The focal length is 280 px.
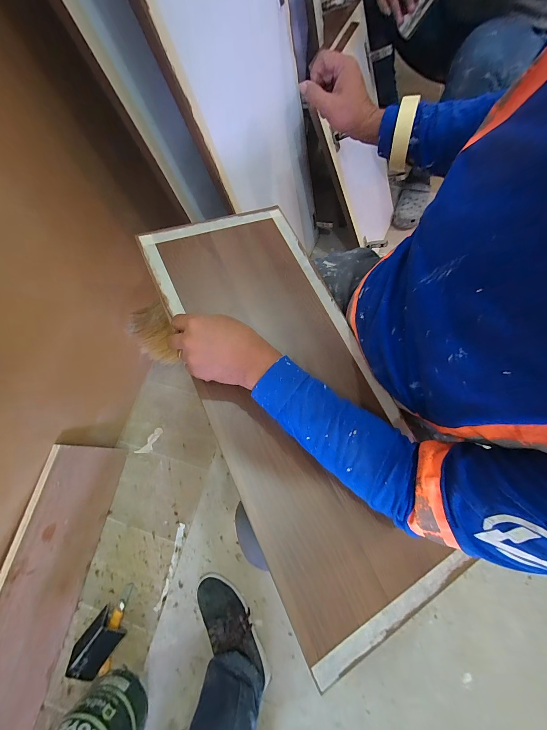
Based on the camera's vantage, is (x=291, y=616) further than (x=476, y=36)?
No

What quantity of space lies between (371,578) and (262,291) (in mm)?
423

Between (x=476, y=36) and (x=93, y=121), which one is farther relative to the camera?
(x=476, y=36)

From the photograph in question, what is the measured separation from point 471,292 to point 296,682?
94.8 centimetres

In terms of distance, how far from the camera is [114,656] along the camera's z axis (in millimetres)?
693

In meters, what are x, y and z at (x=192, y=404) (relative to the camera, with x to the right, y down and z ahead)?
(-0.259, 0.126, 0.879)

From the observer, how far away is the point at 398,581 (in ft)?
1.14

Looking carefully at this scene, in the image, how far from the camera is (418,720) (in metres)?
0.64

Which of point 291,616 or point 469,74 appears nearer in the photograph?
point 291,616

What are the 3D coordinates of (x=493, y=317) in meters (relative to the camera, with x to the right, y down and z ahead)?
(0.179, -0.039, 0.225)

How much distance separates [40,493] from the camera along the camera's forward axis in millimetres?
594

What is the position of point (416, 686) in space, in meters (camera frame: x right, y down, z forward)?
(0.342, 0.769, 0.660)

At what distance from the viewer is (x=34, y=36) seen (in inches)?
15.00

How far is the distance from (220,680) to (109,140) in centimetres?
104.1

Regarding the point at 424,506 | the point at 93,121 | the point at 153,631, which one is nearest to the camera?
the point at 424,506

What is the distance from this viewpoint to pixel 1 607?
0.55 meters

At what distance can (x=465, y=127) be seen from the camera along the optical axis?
16.20 inches

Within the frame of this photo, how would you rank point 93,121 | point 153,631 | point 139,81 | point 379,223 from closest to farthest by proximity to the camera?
point 139,81 < point 93,121 < point 153,631 < point 379,223

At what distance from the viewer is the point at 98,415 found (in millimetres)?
732

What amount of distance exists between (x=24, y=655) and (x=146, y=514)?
32.5 cm

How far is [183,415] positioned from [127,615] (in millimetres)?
518

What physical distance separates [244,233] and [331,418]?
0.37 meters

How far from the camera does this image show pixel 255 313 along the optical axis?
439 mm
